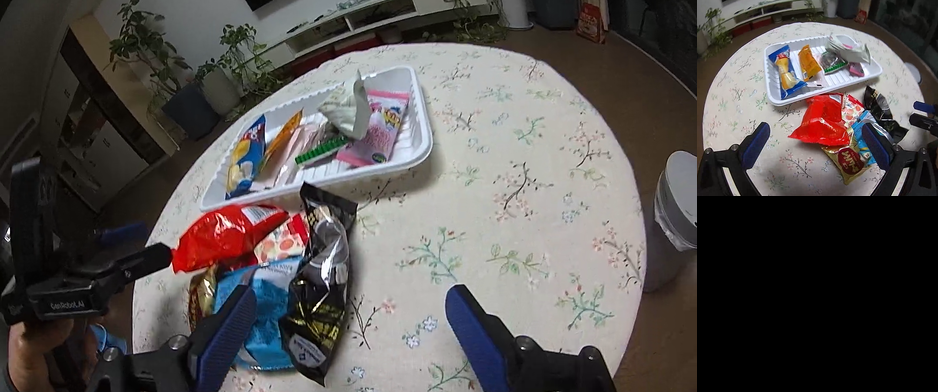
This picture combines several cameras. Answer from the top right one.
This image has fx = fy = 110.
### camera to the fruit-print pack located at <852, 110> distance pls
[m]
About 0.202 metres from the camera.

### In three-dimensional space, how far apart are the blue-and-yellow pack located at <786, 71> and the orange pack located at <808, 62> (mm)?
Best guess: 55 millimetres.

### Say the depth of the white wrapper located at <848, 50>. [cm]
Depth: 22.9 centimetres.

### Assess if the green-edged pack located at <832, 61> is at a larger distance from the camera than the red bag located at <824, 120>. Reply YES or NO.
YES

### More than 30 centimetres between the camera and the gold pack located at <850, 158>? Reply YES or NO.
NO

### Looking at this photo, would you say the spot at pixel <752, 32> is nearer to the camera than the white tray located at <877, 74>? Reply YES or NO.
NO

